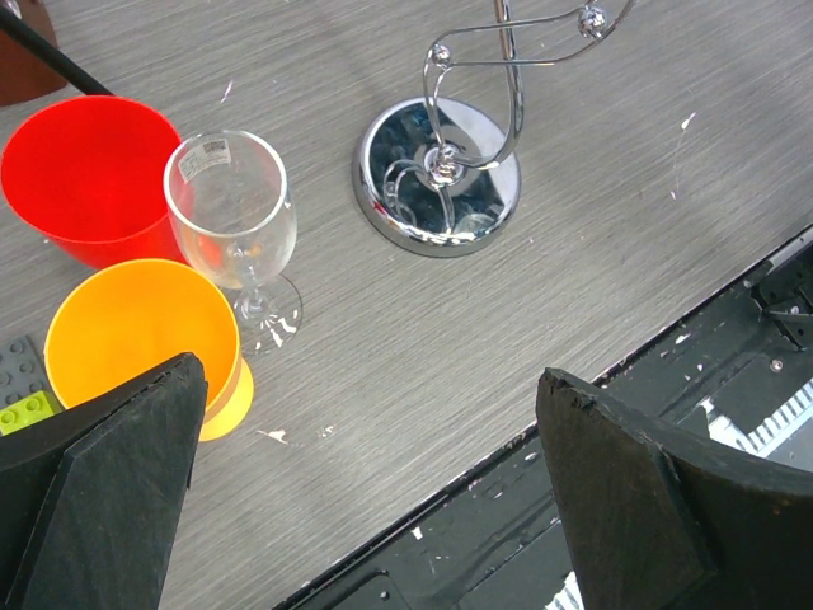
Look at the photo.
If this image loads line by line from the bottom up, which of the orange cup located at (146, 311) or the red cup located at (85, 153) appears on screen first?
the orange cup
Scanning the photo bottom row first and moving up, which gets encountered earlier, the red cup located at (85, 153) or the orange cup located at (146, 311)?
the orange cup
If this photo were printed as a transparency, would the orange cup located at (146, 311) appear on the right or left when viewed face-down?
right
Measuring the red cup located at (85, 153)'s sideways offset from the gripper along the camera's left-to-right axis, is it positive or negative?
negative
